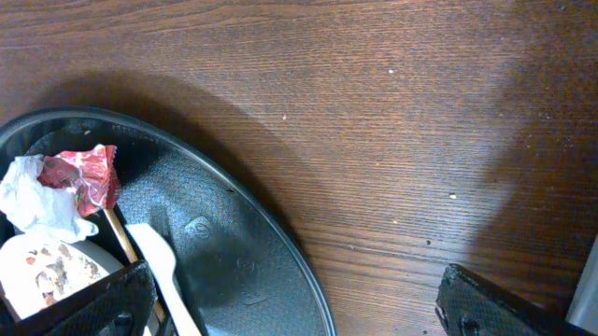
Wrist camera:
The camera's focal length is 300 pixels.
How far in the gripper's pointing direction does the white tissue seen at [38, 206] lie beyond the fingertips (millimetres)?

133 mm more.

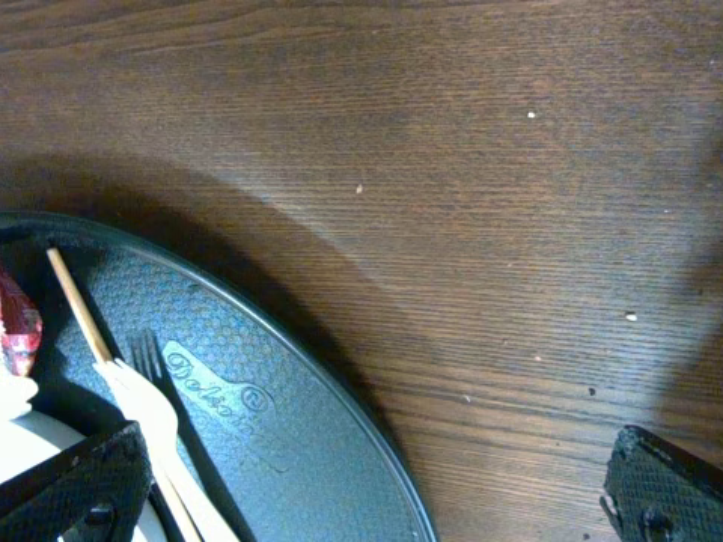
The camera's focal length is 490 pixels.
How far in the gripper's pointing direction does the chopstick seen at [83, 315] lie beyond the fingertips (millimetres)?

140 mm more.

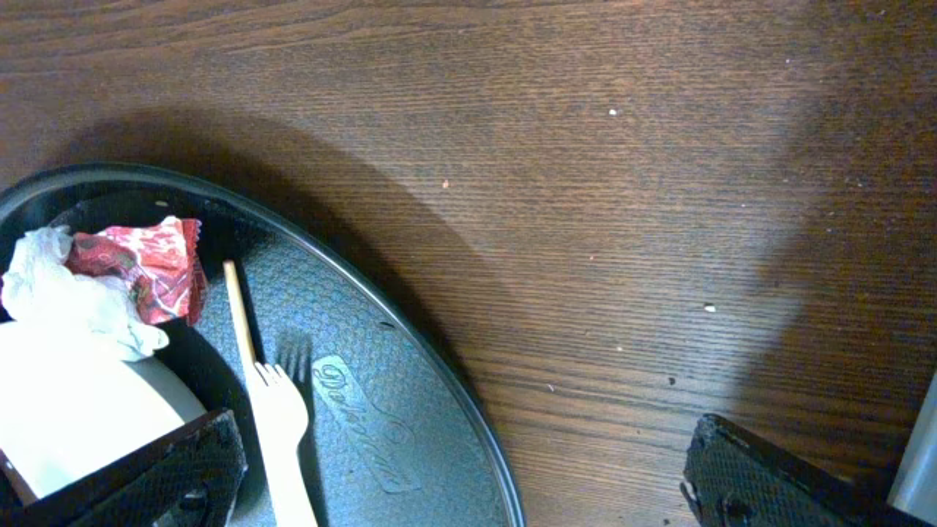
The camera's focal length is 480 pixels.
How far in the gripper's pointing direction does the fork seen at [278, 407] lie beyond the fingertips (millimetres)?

125 mm more.

